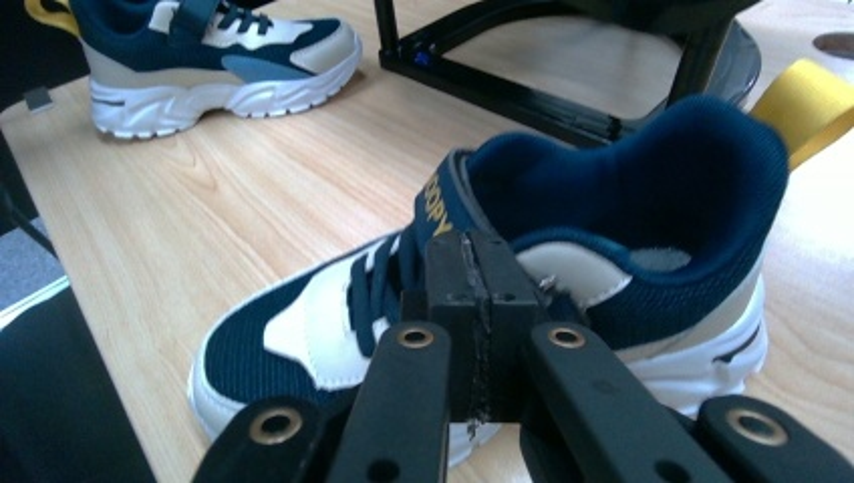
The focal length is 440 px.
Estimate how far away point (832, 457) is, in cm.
5.0
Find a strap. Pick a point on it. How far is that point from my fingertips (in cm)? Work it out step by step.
Where the fingertips would meet: pixel (460, 274), depth ≈ 11.2 cm
Strap: pixel (804, 105), depth ≈ 11.6 cm
Forward = object depth - fingertip depth = 11.6 - 11.2 = 0.4 cm
Right of the fingertips ≈ 9.3 cm
Down from the fingertips ≈ -4.5 cm
Distance = √(forward² + right² + down²) = √(0.4² + 9.3² + (-4.5)²) = 10.3 cm
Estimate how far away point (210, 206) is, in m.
0.288
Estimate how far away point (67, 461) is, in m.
0.250
